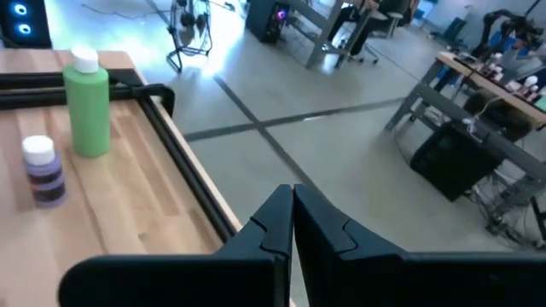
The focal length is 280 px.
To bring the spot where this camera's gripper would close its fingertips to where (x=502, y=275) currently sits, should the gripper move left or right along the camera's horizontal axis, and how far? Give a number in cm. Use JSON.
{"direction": "right", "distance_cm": 1.9}

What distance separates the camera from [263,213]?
0.079m

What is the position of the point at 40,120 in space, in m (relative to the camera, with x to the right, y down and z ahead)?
(-0.369, -0.048, 0.439)

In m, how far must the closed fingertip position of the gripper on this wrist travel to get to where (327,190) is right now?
1.804

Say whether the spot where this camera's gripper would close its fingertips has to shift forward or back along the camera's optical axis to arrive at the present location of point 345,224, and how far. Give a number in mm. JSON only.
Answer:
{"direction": "back", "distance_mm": 37}

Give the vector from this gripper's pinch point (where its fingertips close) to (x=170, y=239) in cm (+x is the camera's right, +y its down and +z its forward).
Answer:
(-14.9, 10.2, 26.9)

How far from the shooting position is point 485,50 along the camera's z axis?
2.445m

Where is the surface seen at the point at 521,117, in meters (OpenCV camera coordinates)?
(1.912, -0.256, 2.094)

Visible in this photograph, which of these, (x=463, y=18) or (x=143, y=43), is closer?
(x=143, y=43)

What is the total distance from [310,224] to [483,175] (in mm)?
2540

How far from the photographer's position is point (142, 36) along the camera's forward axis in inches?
96.55

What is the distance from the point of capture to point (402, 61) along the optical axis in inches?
186.06

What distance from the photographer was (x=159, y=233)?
37.9 cm

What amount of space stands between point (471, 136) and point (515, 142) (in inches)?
16.22

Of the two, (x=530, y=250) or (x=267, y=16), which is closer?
(x=530, y=250)

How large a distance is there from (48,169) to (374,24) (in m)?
3.943

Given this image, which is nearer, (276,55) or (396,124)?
(396,124)

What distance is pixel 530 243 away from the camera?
7.149 ft

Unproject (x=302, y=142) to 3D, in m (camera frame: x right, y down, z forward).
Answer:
(0.240, -0.062, 2.154)

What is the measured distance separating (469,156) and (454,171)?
0.565 ft

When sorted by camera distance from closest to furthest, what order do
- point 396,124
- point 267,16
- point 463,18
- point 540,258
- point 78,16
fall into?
1. point 540,258
2. point 78,16
3. point 396,124
4. point 267,16
5. point 463,18

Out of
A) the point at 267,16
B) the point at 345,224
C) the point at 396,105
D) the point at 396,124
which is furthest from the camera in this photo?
the point at 396,105

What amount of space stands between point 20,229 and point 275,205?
386 millimetres

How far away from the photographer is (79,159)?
415 mm

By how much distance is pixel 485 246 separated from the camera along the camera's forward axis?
79.57 inches

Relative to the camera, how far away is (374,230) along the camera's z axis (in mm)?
1743

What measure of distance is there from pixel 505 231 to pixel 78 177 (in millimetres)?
2855
